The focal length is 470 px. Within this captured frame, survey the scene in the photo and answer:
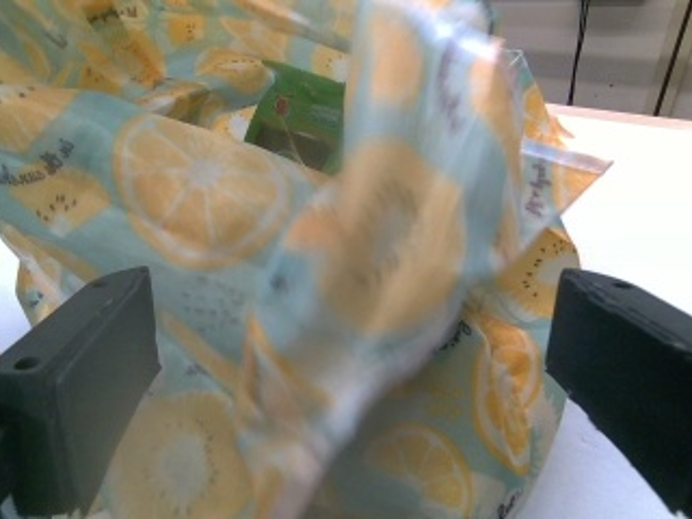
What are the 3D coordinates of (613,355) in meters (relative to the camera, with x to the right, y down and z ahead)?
(0.043, 0.015, 0.079)

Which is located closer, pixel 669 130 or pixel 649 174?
pixel 649 174

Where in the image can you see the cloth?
(305, 282)

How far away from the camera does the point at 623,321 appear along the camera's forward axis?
7.6cm

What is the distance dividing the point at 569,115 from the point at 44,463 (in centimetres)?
52.2

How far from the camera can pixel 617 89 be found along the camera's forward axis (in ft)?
4.574

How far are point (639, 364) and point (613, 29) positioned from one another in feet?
5.107

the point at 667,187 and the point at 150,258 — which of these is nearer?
the point at 150,258

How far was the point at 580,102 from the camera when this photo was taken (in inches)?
57.06

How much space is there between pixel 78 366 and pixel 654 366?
0.269 feet

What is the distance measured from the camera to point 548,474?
0.199 m

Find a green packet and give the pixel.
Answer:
(303, 115)

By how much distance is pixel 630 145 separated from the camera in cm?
41.5

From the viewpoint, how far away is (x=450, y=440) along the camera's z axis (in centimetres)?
13.9

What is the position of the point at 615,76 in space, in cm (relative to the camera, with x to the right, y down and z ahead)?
(75.5, -51.6, 137.9)

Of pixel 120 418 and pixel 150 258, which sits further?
pixel 150 258

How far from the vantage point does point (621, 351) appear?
0.252 ft

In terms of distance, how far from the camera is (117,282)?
85mm

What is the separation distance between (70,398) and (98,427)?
11 millimetres
